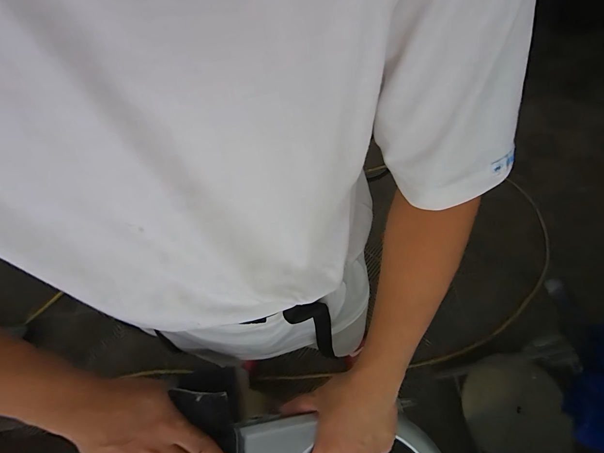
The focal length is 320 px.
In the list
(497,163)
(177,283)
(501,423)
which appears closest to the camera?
(497,163)

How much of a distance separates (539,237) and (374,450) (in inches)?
54.62

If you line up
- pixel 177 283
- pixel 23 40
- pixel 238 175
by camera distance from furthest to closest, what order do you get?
1. pixel 177 283
2. pixel 238 175
3. pixel 23 40

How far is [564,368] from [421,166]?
127.3 cm

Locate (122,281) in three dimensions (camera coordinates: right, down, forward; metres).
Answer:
(-0.150, 0.046, 0.271)

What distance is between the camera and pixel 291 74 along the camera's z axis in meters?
0.153

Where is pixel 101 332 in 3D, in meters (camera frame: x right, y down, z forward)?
(-0.736, 0.391, 1.193)

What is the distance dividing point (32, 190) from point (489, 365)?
3.910 feet

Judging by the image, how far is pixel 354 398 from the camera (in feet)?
1.065

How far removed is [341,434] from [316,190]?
26.3 cm

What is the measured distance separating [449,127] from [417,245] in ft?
0.357

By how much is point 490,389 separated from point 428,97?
1.085m

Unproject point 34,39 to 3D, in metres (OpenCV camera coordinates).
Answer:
(-0.102, -0.071, 0.130)

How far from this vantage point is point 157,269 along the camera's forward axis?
0.268m

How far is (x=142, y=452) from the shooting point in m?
0.313

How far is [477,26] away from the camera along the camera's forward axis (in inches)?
6.72

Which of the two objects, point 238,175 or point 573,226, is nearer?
point 238,175

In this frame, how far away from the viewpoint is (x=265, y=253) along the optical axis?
0.887 feet

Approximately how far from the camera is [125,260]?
254 millimetres

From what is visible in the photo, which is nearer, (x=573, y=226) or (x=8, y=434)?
(x=8, y=434)

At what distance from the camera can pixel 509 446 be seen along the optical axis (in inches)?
35.63

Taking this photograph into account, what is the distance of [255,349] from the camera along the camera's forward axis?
41.8 cm
